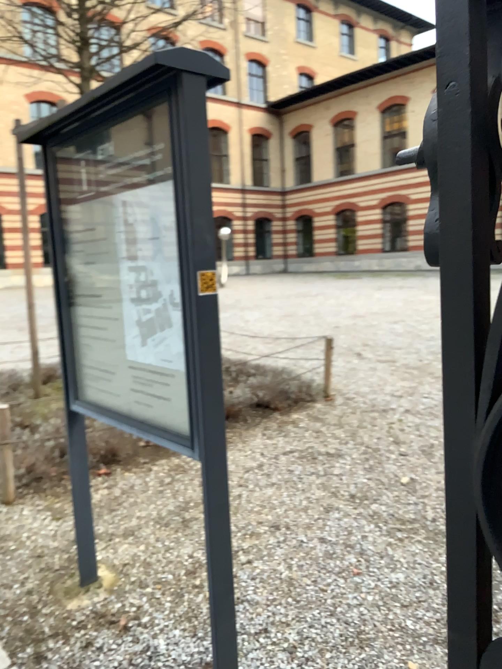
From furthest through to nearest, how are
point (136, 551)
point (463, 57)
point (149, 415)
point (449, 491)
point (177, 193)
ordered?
point (136, 551) → point (149, 415) → point (177, 193) → point (449, 491) → point (463, 57)

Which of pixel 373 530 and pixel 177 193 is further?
pixel 373 530

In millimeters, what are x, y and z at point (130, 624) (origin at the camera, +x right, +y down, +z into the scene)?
(-476, 1190, 2244)

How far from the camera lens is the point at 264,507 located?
3.18 meters

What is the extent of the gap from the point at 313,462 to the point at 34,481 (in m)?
1.81

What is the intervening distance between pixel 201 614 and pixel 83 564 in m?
0.61

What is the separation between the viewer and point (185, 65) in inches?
60.2

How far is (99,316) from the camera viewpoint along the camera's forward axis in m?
2.16

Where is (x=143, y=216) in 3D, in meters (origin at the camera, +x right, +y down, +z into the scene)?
(-0.35, -0.36, 1.84)

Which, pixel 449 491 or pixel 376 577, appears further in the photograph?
pixel 376 577

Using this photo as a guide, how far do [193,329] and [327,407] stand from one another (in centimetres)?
345

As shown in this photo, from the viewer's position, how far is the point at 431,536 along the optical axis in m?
2.79

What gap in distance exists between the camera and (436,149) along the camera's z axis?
1.31 ft

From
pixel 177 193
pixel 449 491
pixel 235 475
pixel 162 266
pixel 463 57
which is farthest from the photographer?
pixel 235 475

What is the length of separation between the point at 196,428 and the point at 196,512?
159 cm

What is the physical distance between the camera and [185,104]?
1538 millimetres

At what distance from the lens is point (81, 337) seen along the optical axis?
90.9 inches

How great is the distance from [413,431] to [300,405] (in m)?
1.08

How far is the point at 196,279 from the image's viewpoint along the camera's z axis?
1603 mm

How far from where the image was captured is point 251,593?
2395mm

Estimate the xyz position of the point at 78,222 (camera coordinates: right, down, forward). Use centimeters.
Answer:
(-68, -42, 224)

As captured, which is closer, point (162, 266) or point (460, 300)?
point (460, 300)

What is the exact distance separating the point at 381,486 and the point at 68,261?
7.29 ft
